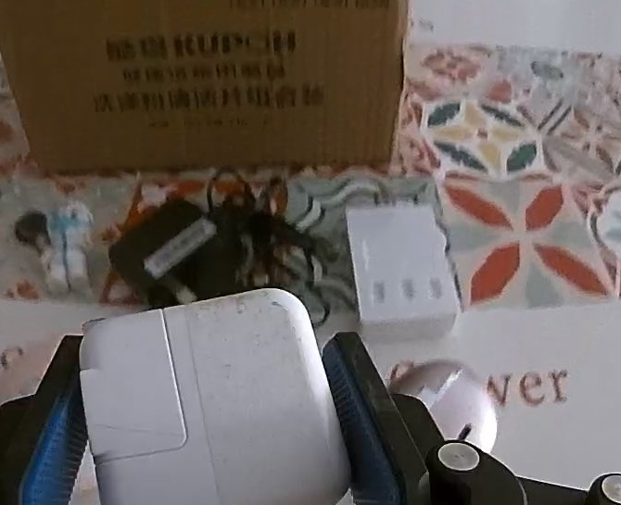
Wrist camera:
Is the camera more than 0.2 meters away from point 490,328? Yes
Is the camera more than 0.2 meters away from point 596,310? Yes
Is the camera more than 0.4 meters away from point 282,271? No
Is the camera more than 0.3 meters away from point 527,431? No
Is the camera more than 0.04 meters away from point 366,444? Yes
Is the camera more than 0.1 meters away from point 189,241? Yes
